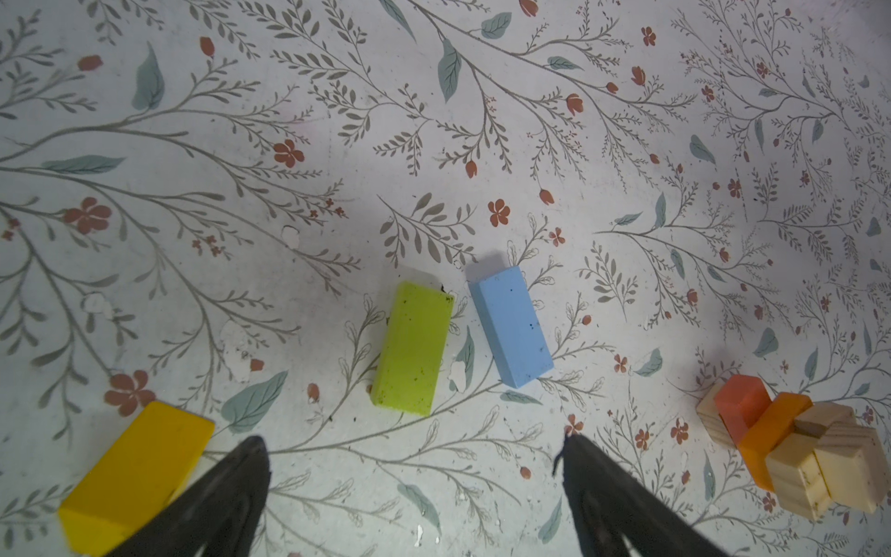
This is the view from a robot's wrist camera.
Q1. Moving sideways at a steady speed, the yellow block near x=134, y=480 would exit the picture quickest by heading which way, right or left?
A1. left

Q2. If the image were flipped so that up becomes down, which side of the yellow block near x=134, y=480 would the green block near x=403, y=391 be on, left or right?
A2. right

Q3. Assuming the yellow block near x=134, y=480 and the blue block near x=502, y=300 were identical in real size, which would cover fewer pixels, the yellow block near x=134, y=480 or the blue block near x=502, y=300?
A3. the blue block

